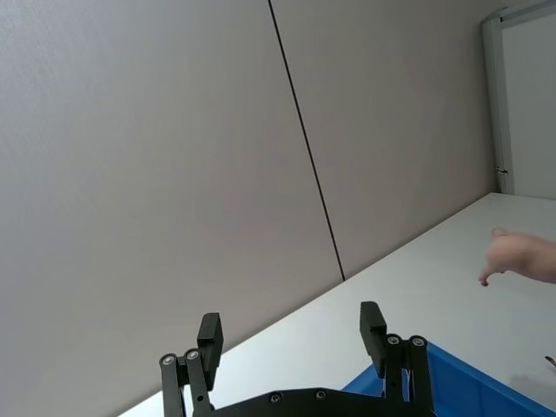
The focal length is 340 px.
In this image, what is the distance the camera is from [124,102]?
0.415 m

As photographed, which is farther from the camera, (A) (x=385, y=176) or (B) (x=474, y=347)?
(A) (x=385, y=176)

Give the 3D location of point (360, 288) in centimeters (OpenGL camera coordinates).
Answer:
(13.5, -14.1, -56.5)

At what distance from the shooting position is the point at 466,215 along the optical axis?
69.0 cm

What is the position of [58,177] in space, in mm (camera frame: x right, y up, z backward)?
(-256, 30, -394)

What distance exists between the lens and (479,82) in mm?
675

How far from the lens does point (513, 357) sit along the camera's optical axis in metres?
0.372

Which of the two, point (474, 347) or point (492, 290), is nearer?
point (474, 347)

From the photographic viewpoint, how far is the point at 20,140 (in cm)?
37.4

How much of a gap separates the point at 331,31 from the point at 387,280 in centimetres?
40.5

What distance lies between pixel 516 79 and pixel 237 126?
520 mm

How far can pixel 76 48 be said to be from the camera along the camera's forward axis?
385mm

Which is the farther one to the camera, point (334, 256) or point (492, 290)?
point (334, 256)

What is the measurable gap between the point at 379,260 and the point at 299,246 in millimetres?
181

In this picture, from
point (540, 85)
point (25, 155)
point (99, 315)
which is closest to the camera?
point (25, 155)

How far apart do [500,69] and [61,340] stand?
0.826m

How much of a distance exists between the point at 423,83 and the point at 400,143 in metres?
0.117

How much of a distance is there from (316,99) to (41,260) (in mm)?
428

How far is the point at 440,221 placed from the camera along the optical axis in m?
0.696

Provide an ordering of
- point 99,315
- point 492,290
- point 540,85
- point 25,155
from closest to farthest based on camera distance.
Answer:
point 25,155 → point 99,315 → point 492,290 → point 540,85

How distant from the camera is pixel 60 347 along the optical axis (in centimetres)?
41.6

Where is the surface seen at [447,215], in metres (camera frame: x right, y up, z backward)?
(0.348, -0.024, -0.703)

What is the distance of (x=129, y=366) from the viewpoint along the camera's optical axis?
0.458m
